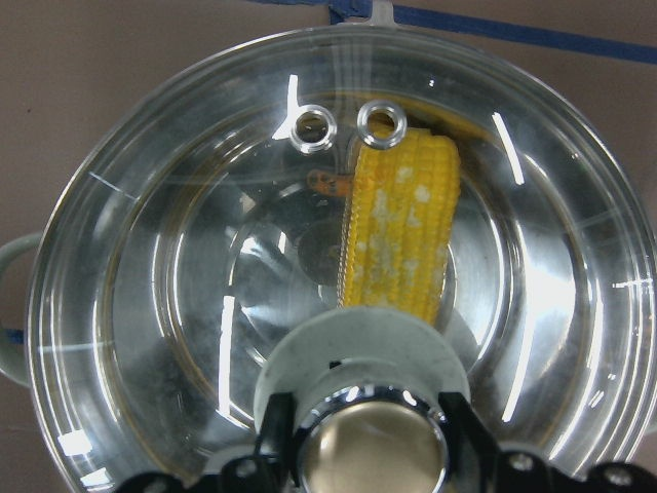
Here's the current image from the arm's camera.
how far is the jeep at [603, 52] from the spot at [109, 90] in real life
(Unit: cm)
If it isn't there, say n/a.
n/a

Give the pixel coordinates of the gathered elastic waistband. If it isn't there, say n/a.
n/a

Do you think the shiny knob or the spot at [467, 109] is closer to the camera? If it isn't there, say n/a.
shiny knob

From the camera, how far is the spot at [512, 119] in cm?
18.1

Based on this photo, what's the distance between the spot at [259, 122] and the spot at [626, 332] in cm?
17.4

